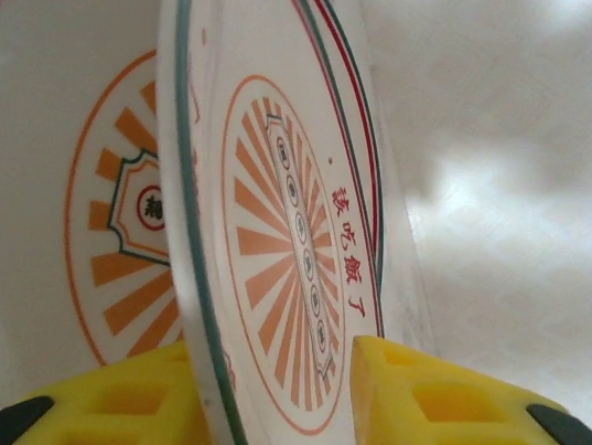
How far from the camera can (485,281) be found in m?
0.41

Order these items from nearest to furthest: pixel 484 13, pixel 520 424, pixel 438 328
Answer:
1. pixel 520 424
2. pixel 484 13
3. pixel 438 328

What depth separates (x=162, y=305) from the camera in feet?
0.38

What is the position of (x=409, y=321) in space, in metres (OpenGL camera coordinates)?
(0.101, -0.089, -0.388)

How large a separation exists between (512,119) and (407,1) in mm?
113

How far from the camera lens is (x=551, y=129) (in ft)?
1.01

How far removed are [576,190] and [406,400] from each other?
32.5cm

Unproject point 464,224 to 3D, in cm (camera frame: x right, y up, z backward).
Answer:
(14.7, -0.2, -37.9)

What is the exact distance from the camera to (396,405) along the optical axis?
0.07m

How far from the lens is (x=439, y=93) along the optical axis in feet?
1.06

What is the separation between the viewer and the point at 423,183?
0.37 metres

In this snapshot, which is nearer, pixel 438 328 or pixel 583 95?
pixel 583 95

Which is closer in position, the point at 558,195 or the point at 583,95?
the point at 583,95

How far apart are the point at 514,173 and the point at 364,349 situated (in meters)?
0.30

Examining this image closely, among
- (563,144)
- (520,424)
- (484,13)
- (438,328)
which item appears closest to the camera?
(520,424)

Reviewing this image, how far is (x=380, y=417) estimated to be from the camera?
0.07 meters

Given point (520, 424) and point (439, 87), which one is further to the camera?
point (439, 87)

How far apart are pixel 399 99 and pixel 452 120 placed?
43 mm

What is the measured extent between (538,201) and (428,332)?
0.18 metres

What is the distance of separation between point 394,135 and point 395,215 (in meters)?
0.07

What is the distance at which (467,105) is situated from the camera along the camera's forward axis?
0.32m

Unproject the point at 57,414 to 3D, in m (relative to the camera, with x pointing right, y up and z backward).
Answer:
(-0.034, -0.028, -0.061)

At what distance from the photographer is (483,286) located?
1.340ft
